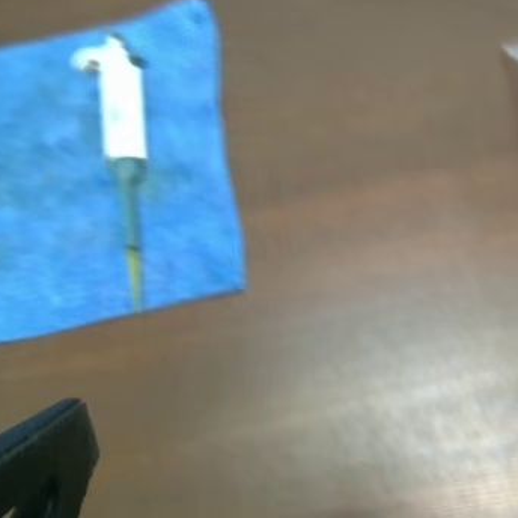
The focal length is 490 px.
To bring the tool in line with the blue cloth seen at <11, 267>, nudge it left.
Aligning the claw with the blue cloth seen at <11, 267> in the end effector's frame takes 10.6 inches left and 4.6 inches down.
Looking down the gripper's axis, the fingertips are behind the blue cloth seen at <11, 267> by 10.3 inches.
